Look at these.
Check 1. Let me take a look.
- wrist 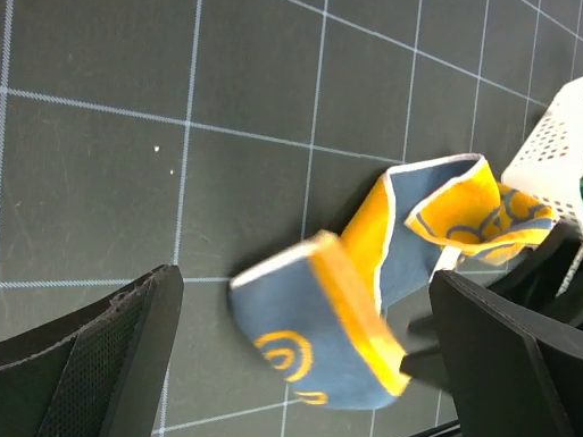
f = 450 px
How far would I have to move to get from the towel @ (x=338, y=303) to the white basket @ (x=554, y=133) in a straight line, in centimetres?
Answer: approximately 36.5 cm
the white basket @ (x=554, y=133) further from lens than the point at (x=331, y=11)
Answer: yes
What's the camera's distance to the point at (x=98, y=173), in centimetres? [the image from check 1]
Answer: approximately 28.1 cm
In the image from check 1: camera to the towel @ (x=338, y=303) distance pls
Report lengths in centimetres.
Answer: approximately 29.7 cm
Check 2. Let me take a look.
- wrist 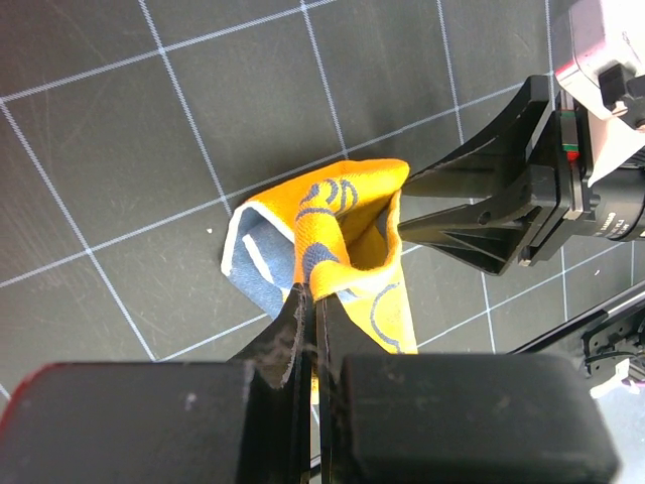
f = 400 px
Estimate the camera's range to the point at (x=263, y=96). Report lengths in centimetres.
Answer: approximately 29.2 cm
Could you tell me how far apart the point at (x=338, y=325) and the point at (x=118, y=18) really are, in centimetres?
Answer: approximately 26.1 cm
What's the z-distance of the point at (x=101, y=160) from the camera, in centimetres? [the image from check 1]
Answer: approximately 28.2 cm
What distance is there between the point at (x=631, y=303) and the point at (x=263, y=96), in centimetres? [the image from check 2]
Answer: approximately 51.7 cm
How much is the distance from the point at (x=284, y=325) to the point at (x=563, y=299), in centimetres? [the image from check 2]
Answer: approximately 46.5 cm
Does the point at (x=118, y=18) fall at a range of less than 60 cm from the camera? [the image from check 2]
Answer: yes
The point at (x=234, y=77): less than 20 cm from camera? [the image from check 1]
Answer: no
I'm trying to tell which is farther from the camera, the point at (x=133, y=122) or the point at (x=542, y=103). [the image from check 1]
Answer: the point at (x=542, y=103)
